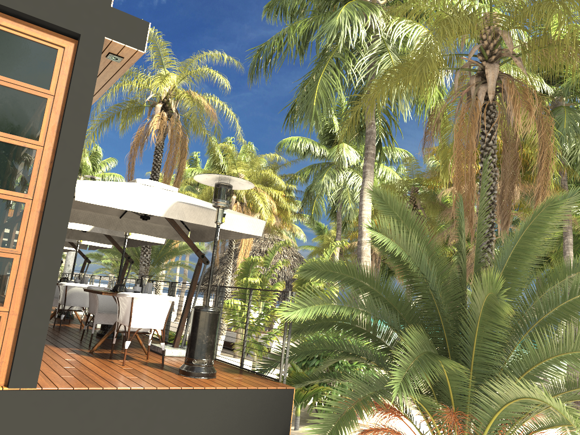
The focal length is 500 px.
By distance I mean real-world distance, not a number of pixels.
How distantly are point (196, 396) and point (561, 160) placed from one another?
19972 mm

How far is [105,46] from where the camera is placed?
461 cm

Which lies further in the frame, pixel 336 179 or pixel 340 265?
pixel 336 179

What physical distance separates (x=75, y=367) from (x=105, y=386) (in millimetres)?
926

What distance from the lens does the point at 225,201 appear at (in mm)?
5614

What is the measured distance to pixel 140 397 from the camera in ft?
14.3

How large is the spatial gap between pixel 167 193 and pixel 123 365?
2.09m

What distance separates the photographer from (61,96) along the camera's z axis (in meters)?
4.27

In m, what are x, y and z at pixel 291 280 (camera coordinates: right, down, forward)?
(0.07, 3.50, 24.34)

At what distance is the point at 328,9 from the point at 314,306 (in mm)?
14242

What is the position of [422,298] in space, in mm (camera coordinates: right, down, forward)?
(1882, 1279, 7114)

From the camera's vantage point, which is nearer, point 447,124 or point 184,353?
point 184,353

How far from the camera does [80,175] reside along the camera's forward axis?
161 feet

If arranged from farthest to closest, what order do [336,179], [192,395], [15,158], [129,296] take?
[336,179] > [129,296] > [192,395] > [15,158]

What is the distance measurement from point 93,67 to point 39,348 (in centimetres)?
238

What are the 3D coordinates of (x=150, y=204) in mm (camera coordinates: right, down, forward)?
(-1575, -42, 5688)

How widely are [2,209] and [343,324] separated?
15.9 feet

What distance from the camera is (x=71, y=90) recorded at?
4.25 metres

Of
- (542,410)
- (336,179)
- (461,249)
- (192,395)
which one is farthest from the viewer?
(336,179)

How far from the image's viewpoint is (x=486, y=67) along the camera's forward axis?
29.3 ft

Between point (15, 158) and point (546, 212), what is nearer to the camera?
point (15, 158)

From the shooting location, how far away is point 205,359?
17.3 ft

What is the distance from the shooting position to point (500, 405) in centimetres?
539
